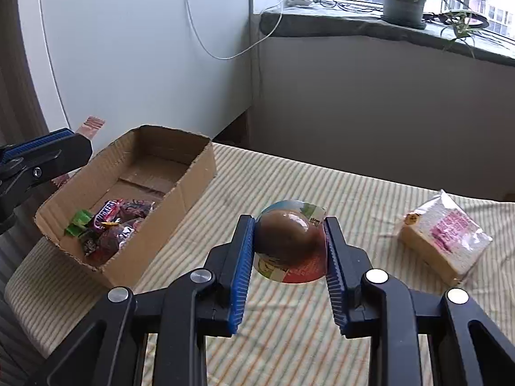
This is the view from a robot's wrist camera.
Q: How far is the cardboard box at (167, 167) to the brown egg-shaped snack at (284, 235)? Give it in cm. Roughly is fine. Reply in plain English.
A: The brown egg-shaped snack at (284, 235) lies at a distance from the cardboard box at (167, 167) of about 38cm.
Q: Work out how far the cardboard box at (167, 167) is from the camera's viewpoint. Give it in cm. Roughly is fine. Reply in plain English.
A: Seen from the camera, the cardboard box at (167, 167) lies at a depth of 43cm.
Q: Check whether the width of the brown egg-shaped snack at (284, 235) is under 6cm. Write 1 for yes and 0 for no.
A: 1
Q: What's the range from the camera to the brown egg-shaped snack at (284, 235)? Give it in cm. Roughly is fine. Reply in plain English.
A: The range from the camera to the brown egg-shaped snack at (284, 235) is 10cm.
